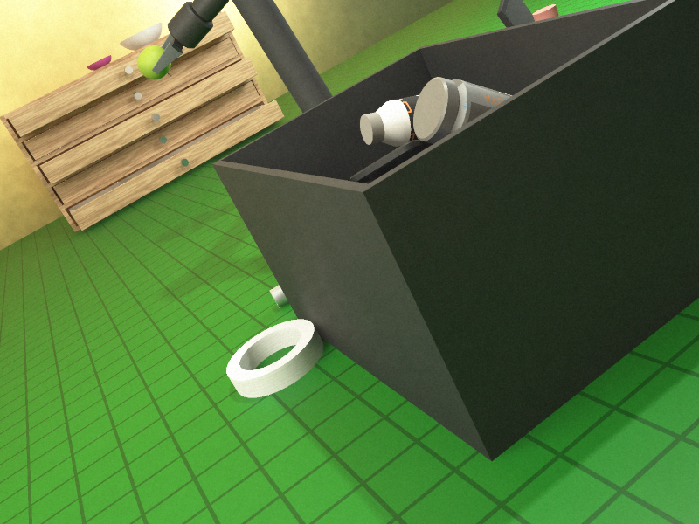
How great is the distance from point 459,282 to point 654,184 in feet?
0.580

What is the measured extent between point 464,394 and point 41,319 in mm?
1220

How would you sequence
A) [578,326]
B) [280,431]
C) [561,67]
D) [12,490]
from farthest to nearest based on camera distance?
[12,490] > [280,431] > [578,326] > [561,67]

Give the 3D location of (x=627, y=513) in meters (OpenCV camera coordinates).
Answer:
(0.163, 0.147, 0.406)

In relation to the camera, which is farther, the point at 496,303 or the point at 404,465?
the point at 404,465

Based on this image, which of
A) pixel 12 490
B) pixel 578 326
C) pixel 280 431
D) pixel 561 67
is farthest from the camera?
pixel 12 490

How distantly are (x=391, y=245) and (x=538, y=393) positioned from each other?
167 mm

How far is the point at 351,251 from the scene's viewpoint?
504mm

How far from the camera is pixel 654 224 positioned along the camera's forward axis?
1.702ft

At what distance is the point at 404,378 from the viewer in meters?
0.573

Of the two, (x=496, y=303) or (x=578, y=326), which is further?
(x=578, y=326)

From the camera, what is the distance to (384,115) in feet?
2.231

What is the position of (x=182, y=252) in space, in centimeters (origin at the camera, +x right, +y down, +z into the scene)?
(-34.2, -1.9, 141.9)

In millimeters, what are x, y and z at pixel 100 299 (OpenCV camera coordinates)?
(-498, 74, 1386)

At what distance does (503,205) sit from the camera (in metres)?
0.460

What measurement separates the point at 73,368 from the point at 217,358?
343mm

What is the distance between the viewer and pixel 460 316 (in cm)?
46.2

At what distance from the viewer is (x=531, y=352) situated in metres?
0.492

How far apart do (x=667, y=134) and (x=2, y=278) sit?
2.095 metres

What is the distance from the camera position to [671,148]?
513mm

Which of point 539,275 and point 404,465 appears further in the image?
point 404,465

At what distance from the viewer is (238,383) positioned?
73.6 centimetres
